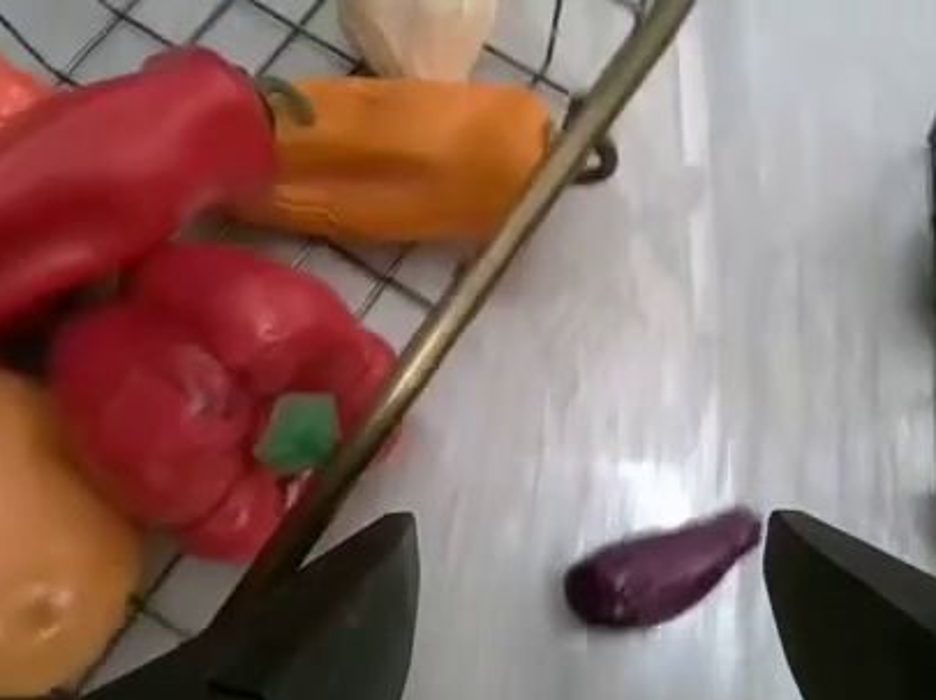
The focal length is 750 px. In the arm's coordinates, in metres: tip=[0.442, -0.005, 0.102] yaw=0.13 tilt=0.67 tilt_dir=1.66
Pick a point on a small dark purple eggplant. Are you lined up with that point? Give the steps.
Small dark purple eggplant: pixel (659, 574)
Spot straight below the gripper: (543, 601)
Error right in the image: about 0.029 m
Error up in the image: about 0.005 m
Image right, in the arm's axes = (cos(yaw), sin(yaw)) = (cos(0.13), sin(0.13)) = (0.992, 0.130)
Image up, in the arm's axes = (-sin(yaw), cos(yaw)) = (-0.130, 0.992)
Move = error right * image right + error up * image up = 0.029 * (0.992, 0.130) + 0.005 * (-0.130, 0.992) = (0.028, 0.009) m
Goal = tip + move = (0.442, -0.005) + (0.028, 0.009) = (0.470, 0.004) m
Length of the move = sqrt(0.028^2 + 0.009^2) = 0.029 m
Lined up (within 0.02 m)? 0.029 >= 0.02, so no
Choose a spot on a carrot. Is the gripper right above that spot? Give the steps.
Carrot: pixel (398, 158)
Spot straight below the gripper: (543, 601)
Error right in the image: about -0.042 m
Error up in the image: about 0.114 m
Image right, in the arm's axes = (cos(yaw), sin(yaw)) = (cos(0.13), sin(0.13)) = (0.992, 0.130)
Image up, in the arm's axes = (-sin(yaw), cos(yaw)) = (-0.130, 0.992)
Move = error right * image right + error up * image up = -0.042 * (0.992, 0.130) + 0.114 * (-0.130, 0.992) = (-0.056, 0.108) m
Goal = tip + move = (0.442, -0.005) + (-0.056, 0.108) = (0.386, 0.103) m
Length of the move = sqrt((-0.056)^2 + 0.108^2) = 0.122 m
Lined up (within 0.02 m)? 0.122 >= 0.02, so no
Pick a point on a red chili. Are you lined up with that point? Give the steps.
Red chili: pixel (5, 220)
Spot straight below the gripper: (543, 601)
Error right in the image: about -0.116 m
Error up in the image: about 0.070 m
Image right, in the arm's axes = (cos(yaw), sin(yaw)) = (cos(0.13), sin(0.13)) = (0.992, 0.130)
Image up, in the arm's axes = (-sin(yaw), cos(yaw)) = (-0.130, 0.992)
Move = error right * image right + error up * image up = -0.116 * (0.992, 0.130) + 0.070 * (-0.130, 0.992) = (-0.124, 0.054) m
Goal = tip + move = (0.442, -0.005) + (-0.124, 0.054) = (0.318, 0.049) m
Length of the move = sqrt((-0.124)^2 + 0.054^2) = 0.135 m
Lined up (within 0.02 m)? 0.135 >= 0.02, so no
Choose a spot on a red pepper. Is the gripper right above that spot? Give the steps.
Red pepper: pixel (213, 396)
Spot straight below the gripper: (543, 601)
Error right in the image: about -0.076 m
Error up in the image: about 0.038 m
Image right, in the arm's axes = (cos(yaw), sin(yaw)) = (cos(0.13), sin(0.13)) = (0.992, 0.130)
Image up, in the arm's axes = (-sin(yaw), cos(yaw)) = (-0.130, 0.992)
Move = error right * image right + error up * image up = -0.076 * (0.992, 0.130) + 0.038 * (-0.130, 0.992) = (-0.080, 0.028) m
Goal = tip + move = (0.442, -0.005) + (-0.080, 0.028) = (0.362, 0.023) m
Length of the move = sqrt((-0.080)^2 + 0.028^2) = 0.085 m
Lined up (within 0.02 m)? 0.085 >= 0.02, so no
